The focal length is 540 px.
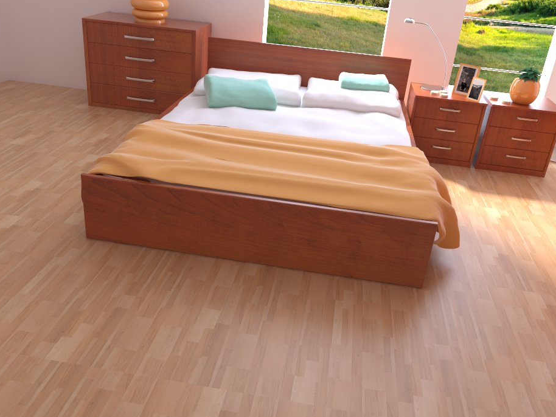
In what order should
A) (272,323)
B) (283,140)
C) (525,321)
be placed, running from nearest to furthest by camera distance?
1. (272,323)
2. (525,321)
3. (283,140)

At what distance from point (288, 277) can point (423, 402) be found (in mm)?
744

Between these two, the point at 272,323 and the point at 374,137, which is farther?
the point at 374,137

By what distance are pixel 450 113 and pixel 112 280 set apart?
7.62ft

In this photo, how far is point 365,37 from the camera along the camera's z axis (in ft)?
19.4

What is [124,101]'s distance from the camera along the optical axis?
396 centimetres

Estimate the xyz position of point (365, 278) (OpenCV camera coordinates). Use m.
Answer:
(0.36, 0.29, 2.20)

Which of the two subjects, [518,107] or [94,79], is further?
[94,79]

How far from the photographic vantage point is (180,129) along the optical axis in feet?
8.72

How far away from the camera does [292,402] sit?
1.58m

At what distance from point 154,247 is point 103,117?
1846 millimetres

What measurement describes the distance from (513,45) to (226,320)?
16.1 feet

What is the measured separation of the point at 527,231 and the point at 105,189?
204 cm

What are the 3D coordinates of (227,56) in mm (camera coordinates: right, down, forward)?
(-363, -1085, 3865)

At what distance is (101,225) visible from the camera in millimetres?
2272

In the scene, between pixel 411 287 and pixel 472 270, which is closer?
pixel 411 287

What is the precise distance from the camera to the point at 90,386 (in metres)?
1.57

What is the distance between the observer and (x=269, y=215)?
214 centimetres

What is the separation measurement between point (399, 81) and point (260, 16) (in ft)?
3.68

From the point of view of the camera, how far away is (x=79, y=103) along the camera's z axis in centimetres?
403

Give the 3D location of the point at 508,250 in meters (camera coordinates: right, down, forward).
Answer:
(1.08, 0.20, 2.54)

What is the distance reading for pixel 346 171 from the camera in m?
2.36

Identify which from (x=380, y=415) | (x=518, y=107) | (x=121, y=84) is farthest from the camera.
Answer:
(x=121, y=84)
